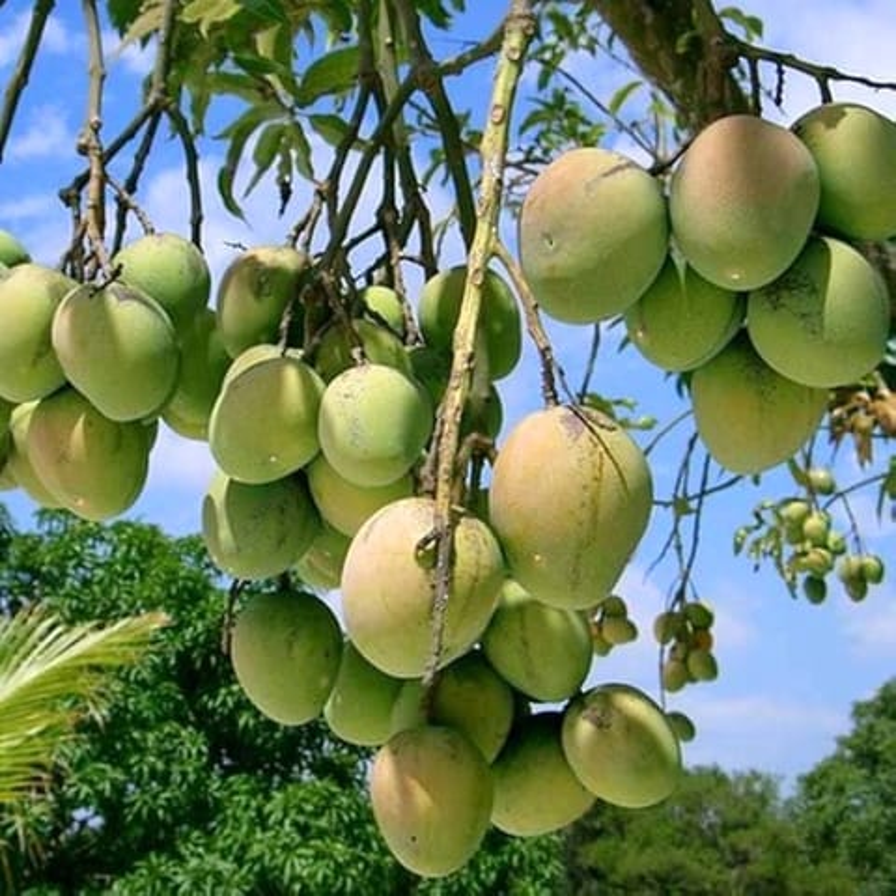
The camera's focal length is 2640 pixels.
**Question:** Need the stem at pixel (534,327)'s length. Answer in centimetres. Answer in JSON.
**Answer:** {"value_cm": 8.9}

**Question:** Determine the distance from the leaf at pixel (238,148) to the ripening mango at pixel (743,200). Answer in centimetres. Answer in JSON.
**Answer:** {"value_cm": 121.7}

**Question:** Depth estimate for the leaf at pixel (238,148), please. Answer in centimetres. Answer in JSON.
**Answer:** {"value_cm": 257.2}

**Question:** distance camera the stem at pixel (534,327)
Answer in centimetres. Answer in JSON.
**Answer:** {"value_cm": 140.6}

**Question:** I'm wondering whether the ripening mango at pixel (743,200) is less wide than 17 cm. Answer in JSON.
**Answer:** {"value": true}

